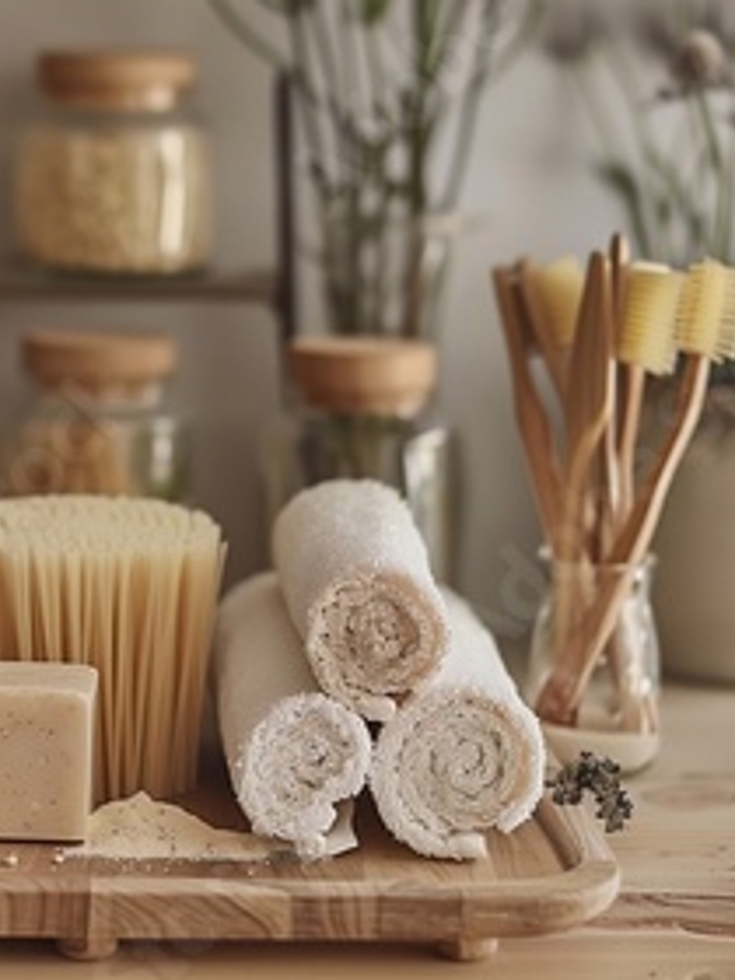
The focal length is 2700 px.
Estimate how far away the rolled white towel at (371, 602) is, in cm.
115.8
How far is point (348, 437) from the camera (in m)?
1.550
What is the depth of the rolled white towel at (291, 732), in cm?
114.7
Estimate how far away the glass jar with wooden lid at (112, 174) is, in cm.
156.7
